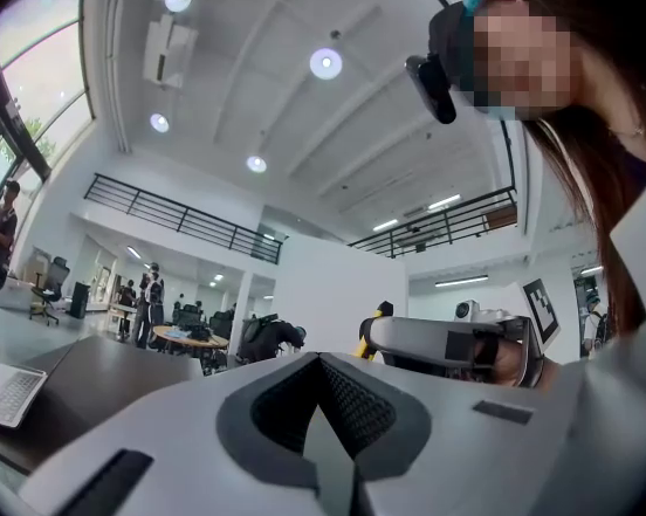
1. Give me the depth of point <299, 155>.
4.69 meters
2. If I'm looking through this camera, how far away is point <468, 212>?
3.08 meters
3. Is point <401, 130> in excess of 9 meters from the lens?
nope
